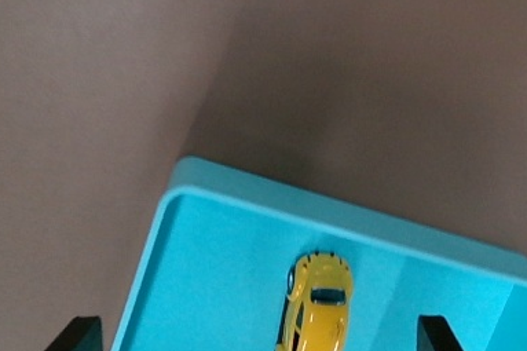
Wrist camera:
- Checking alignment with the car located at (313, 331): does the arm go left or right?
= right
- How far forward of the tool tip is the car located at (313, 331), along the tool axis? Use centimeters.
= 19.8
